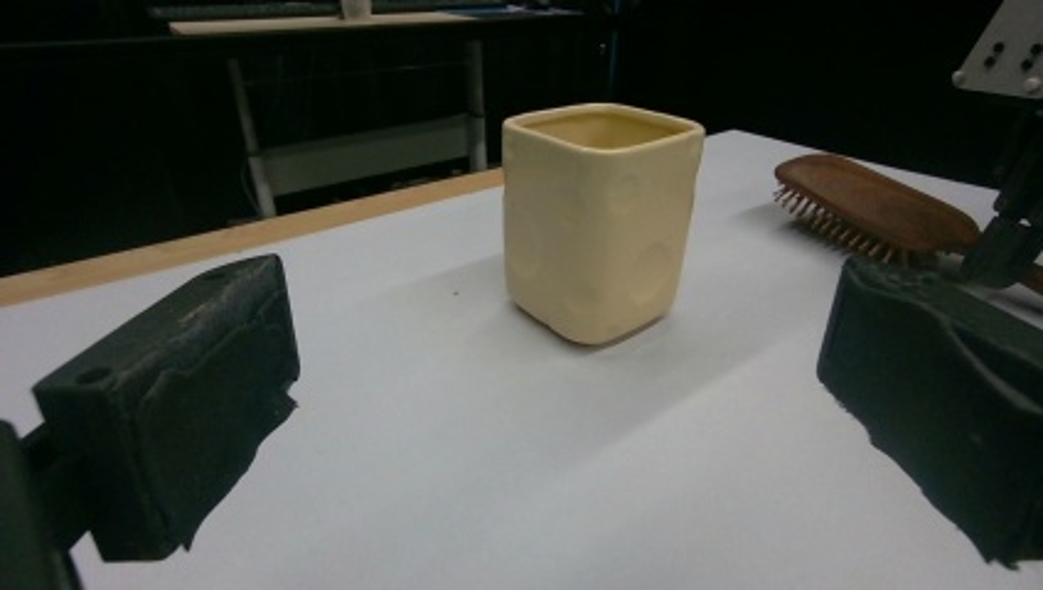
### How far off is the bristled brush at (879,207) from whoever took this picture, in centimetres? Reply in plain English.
The range from the camera to the bristled brush at (879,207) is 38 cm.

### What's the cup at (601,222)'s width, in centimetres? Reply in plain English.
To fit around the cup at (601,222), the fingers should spread 10 cm.

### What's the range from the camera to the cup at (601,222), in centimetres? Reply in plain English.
The cup at (601,222) sits 25 cm from the camera.

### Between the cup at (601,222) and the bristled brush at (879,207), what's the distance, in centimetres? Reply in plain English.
The real-world distance between the cup at (601,222) and the bristled brush at (879,207) is approximately 26 cm.

